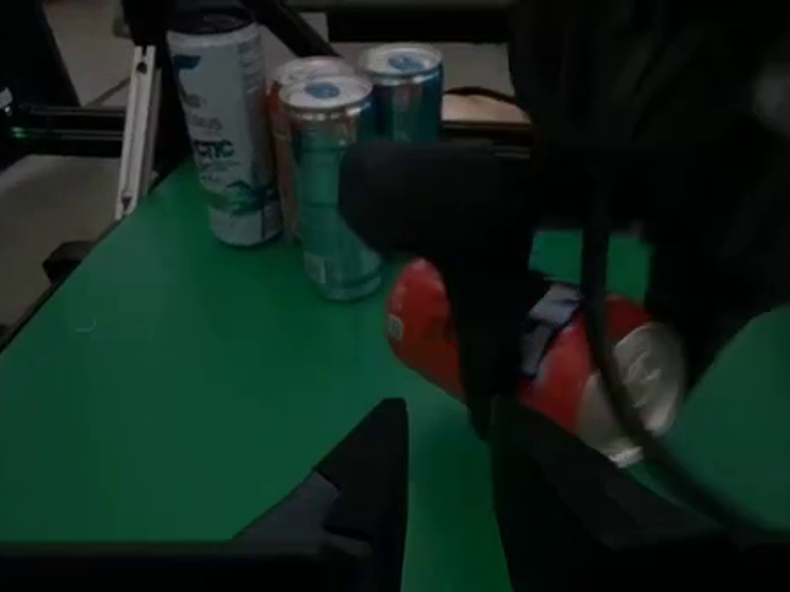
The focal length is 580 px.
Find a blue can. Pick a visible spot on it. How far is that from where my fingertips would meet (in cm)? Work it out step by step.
Where the fingertips would meet: at (436, 420), depth ≈ 10.9 cm
Blue can: at (328, 105), depth ≈ 31.3 cm
Ahead = object depth - fingertip depth = 31.3 - 10.9 = 20.4 cm
Right of the fingertips ≈ -3.9 cm
Down from the fingertips ≈ -13.7 cm
Total distance = √(ahead² + right² + down²) = √(20.4² + (-3.9)² + (-13.7)²) = 24.9 cm
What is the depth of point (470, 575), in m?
0.25
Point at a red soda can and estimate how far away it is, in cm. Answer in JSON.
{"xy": [300, 70], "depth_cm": 36.4}
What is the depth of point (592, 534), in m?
0.06
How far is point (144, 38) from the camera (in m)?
0.49
